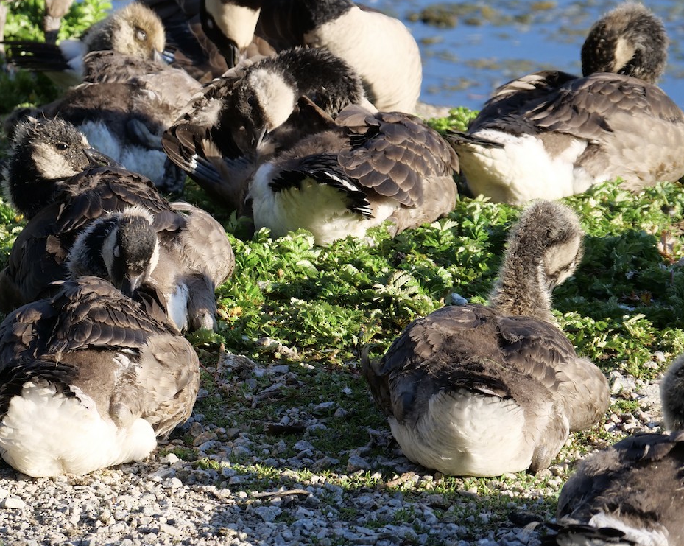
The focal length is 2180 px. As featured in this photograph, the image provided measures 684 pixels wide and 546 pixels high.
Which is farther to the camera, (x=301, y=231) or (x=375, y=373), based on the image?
(x=301, y=231)

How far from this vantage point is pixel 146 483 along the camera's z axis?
1087 centimetres

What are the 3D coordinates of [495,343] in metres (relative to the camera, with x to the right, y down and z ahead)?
(0.79, 0.36, 11.17)

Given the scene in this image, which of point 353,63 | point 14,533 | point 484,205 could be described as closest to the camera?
point 14,533

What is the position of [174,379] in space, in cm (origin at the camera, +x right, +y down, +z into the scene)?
(-87, 55, 1125)

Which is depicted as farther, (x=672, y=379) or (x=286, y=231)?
(x=286, y=231)

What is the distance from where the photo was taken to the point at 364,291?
47.8 feet

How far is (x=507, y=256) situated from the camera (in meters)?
13.1

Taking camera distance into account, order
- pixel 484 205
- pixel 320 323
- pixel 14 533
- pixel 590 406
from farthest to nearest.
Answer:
pixel 484 205, pixel 320 323, pixel 590 406, pixel 14 533

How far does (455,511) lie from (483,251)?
5479 mm

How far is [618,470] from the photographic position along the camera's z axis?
28.2 ft

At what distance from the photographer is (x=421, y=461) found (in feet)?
35.7

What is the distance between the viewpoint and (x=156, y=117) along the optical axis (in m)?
19.1

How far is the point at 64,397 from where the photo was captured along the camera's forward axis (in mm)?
9883

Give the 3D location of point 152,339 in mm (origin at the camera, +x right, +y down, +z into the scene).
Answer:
(-979, 343, 11241)

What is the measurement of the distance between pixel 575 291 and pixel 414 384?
4.59m

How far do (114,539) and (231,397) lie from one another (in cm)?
314

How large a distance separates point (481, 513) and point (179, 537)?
1.49 meters

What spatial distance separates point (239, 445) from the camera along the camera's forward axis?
1174cm

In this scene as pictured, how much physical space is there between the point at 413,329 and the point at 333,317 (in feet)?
8.20

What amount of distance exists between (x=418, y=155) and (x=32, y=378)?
7069mm

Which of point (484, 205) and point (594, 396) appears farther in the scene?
point (484, 205)

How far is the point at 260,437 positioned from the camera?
39.3ft
